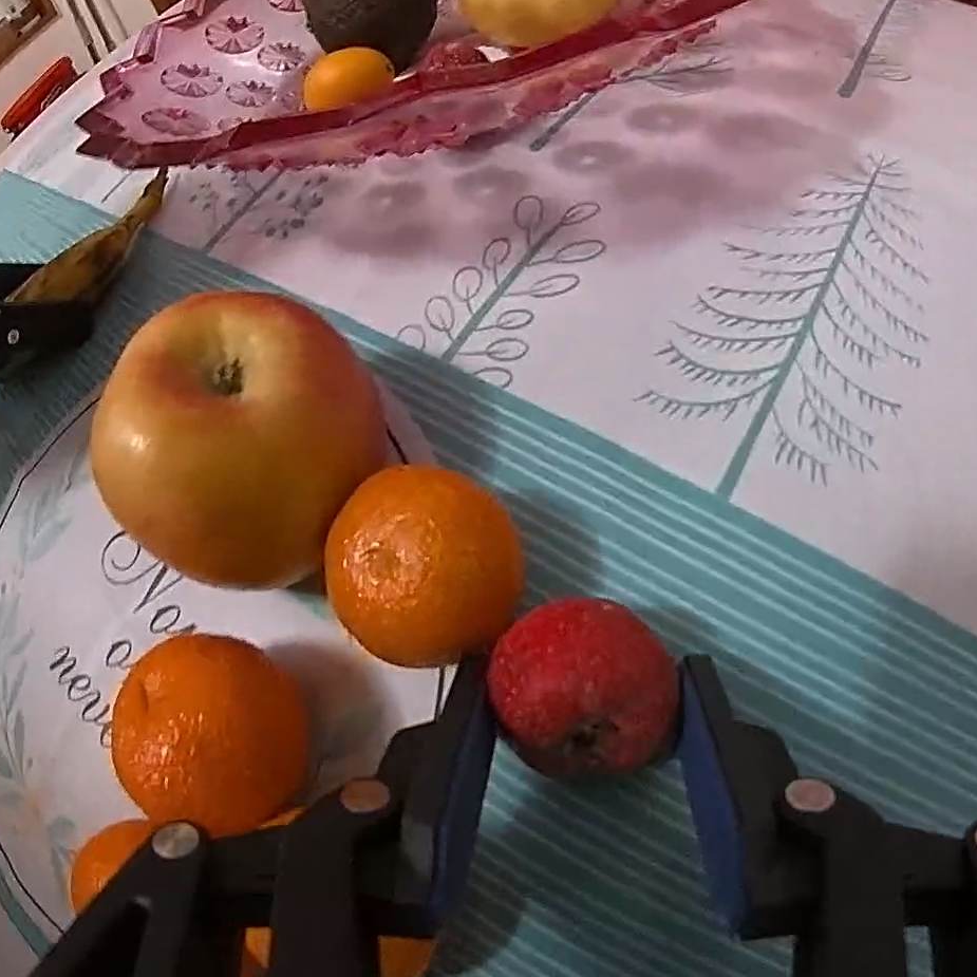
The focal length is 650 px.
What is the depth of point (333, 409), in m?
0.117
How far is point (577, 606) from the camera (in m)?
0.112
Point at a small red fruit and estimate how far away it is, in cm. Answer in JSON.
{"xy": [582, 688], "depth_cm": 10.1}
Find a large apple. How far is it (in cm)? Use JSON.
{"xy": [232, 436], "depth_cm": 10.2}
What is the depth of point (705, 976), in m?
0.103
